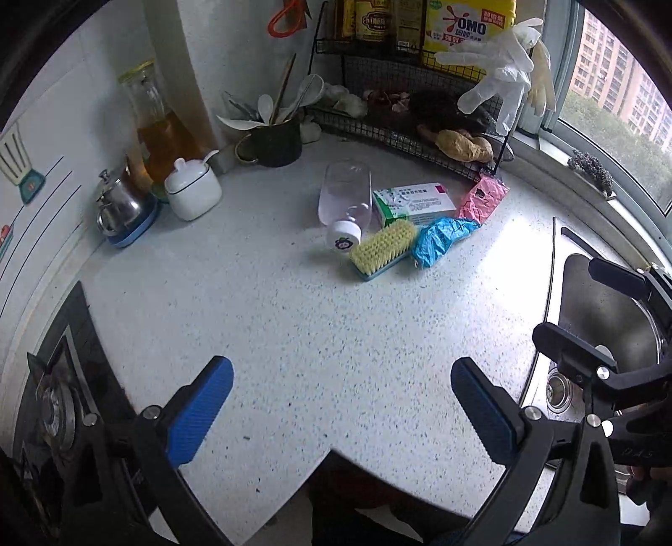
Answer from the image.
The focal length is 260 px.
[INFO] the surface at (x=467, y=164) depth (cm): 35.1
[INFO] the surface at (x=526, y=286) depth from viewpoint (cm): 27.5
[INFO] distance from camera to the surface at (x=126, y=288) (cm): 30.9
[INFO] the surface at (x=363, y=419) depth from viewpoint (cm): 21.4
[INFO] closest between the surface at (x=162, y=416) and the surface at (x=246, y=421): surface at (x=162, y=416)
